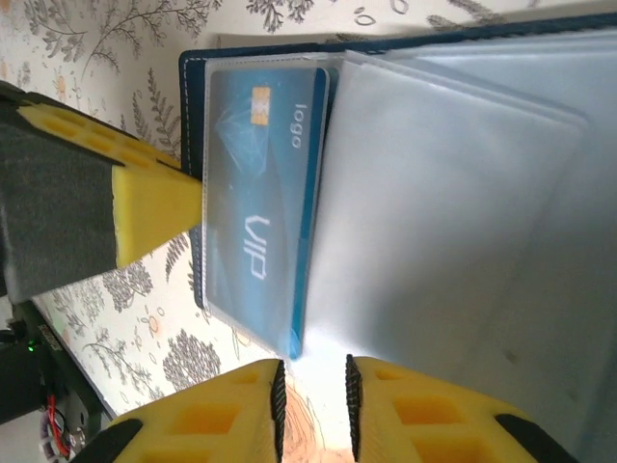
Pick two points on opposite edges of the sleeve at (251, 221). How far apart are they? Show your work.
Real span ≈ 9.2 cm
Edges: (240, 329), (270, 58)
Span in pixels = sqrt((270 - 240)^2 + (329 - 58)^2) = 273 px
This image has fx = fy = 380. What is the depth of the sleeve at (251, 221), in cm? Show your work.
Depth = focal length * real span / span in pixels = 380 * 9.2 / 273 = 12.8 cm
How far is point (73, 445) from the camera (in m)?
0.305
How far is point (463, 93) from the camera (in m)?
0.087
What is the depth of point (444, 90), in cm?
8.9
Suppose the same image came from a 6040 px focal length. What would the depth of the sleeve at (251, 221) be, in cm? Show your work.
Depth = focal length * real span / span in pixels = 6040 * 9.2 / 273 = 203.5 cm
